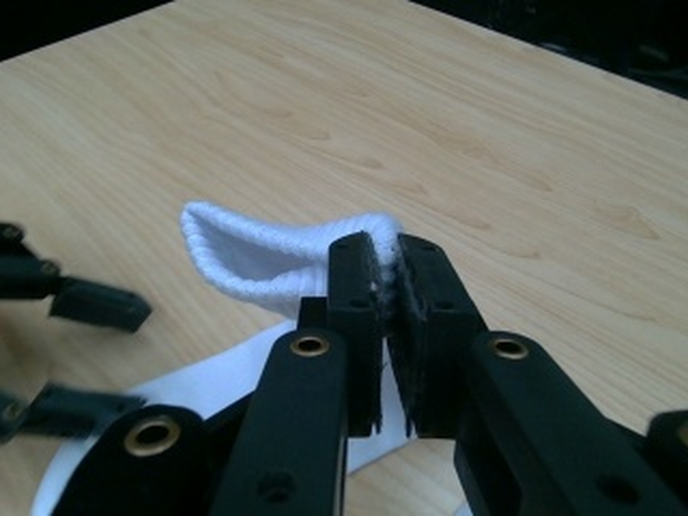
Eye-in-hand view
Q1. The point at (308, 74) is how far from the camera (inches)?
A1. 15.8 inches

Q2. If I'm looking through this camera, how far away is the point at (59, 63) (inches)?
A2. 16.3 inches

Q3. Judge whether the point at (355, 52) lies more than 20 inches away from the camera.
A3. No

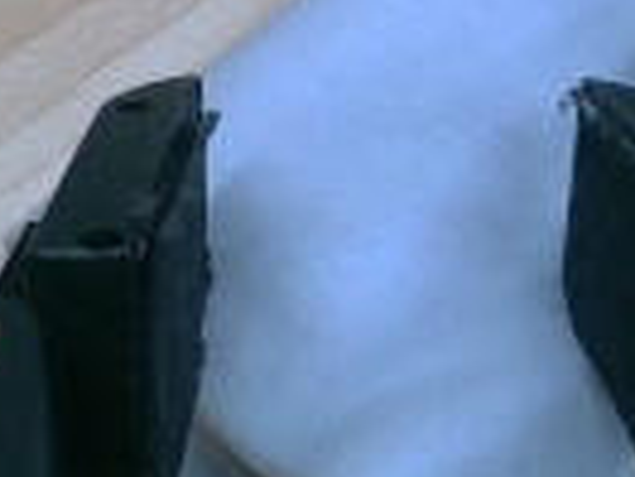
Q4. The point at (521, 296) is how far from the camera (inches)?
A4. 3.9 inches

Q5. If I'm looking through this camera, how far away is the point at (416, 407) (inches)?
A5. 3.7 inches

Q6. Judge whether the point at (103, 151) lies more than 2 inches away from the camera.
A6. Yes

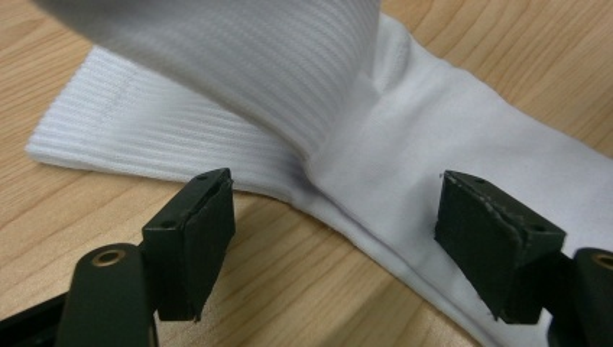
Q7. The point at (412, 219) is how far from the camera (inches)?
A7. 4.2 inches

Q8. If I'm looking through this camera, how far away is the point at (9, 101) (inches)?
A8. 5.0 inches

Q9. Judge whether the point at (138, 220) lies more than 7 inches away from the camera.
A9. No

